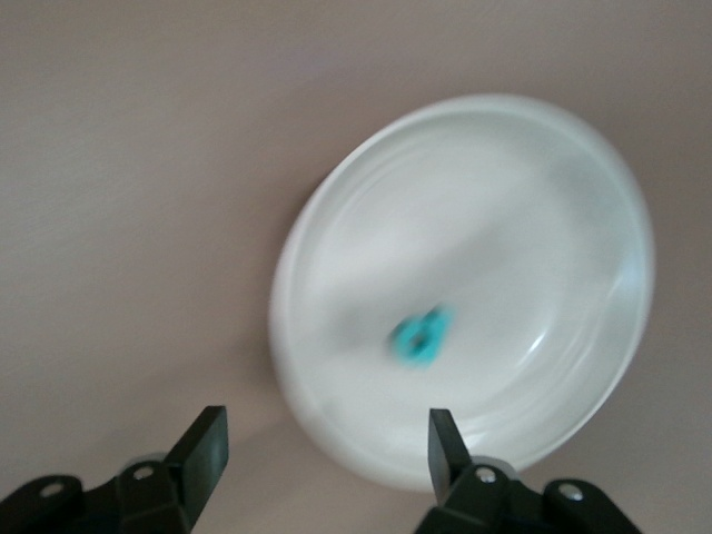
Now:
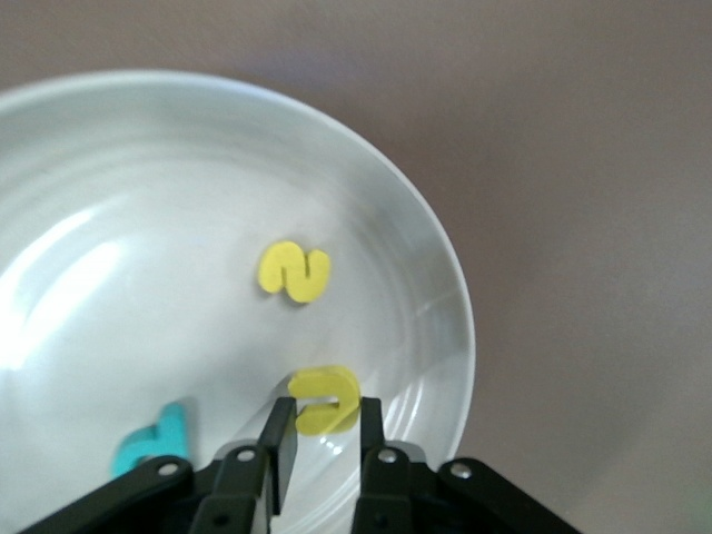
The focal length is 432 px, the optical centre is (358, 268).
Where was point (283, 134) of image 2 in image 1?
[580, 157]
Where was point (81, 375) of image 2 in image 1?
[406, 266]
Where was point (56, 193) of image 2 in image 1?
[445, 153]
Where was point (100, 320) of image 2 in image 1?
[430, 236]
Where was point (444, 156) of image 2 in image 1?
[652, 201]
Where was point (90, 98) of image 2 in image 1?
[499, 107]
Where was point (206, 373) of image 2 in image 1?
[471, 291]
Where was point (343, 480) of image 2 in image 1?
[518, 398]
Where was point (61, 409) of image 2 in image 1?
[388, 284]
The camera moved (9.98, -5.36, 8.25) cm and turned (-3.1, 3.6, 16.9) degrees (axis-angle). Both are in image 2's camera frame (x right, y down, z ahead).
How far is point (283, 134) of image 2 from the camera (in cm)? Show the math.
Same point in image 1: (580, 157)
Lens distortion: small
Corrected for the turn = (580, 157) rotated by (3.1, -3.6, -16.9) degrees = (507, 80)
Disparity in x = 507 − 283 = 224 px
Pixels from centre = 507 − 358 = 149 px
Depth = (focal length × move right − pixels from centre × move ahead) / disparity = (432 × 9.98 − 149 × 8.25) / 224 = (4311.36 − 1229.25) / 224 = 3082.11 / 224 = 13.8 cm
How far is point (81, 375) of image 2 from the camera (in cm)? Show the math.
Same point in image 1: (406, 266)
Lens distortion: small
Corrected for the turn = (406, 266) rotated by (3.1, -3.6, -16.9) degrees = (373, 233)
Disparity in x = 373 − 81 = 292 px
Pixels from centre = 373 − 358 = 15 px
Depth = (focal length × move right − pixels from centre × move ahead) / disparity = (432 × 9.98 − 15 × 8.25) / 292 = (4311.36 − 123.75) / 292 = 4187.61 / 292 = 14.3 cm
